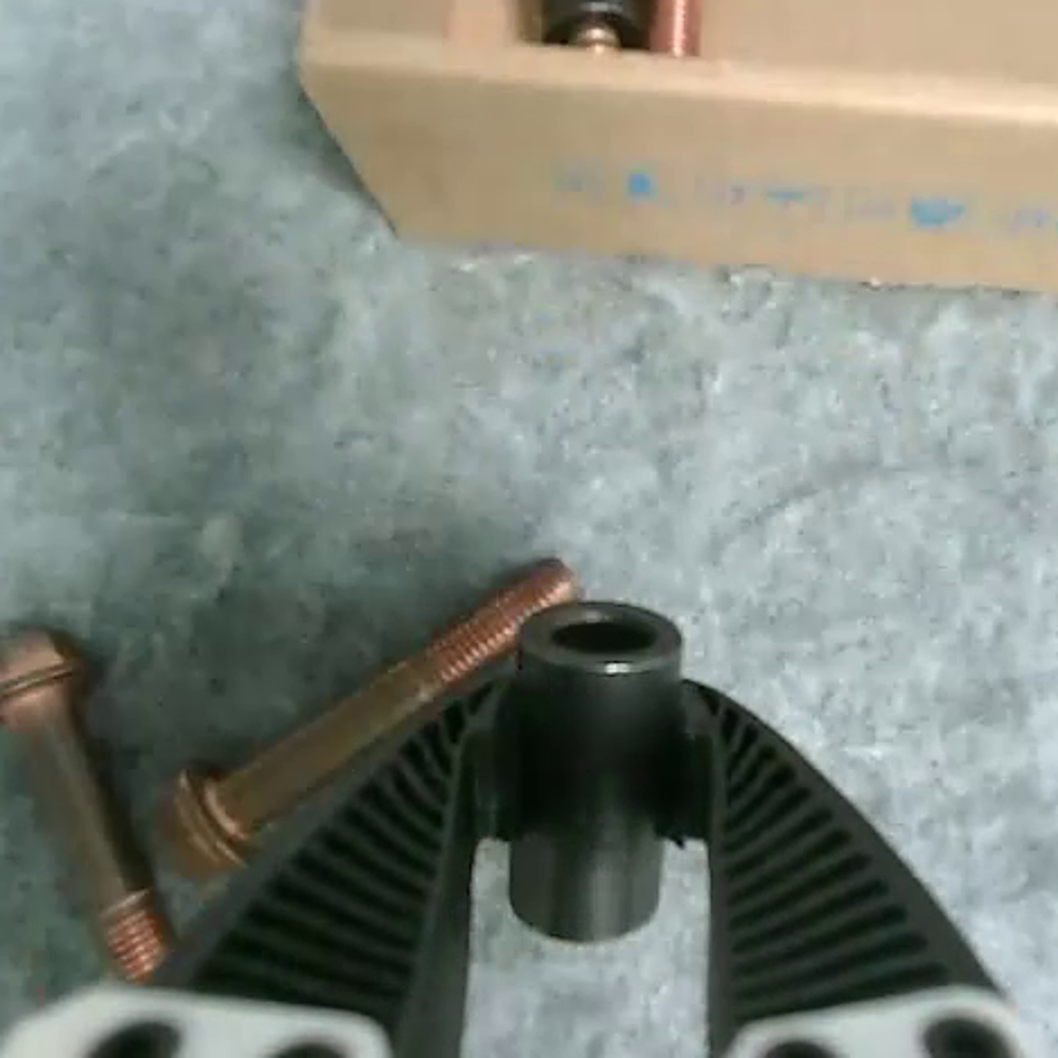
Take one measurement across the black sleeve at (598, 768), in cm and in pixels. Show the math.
Real span ≈ 4.0 cm
Edge pixels: (598, 601), (598, 939)
Span in the image = 939 - 601 = 338 px
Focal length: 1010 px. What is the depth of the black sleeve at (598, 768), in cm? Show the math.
Depth = focal length · real span / span in the image = 1010 · 4.0 / 338 = 12.0 cm
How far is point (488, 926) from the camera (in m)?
0.159
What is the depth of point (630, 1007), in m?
0.156
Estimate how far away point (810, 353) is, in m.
0.175
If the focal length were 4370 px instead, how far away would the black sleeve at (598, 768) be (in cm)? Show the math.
Depth = focal length · real span / span in the image = 4370 · 4.0 / 338 = 51.7 cm
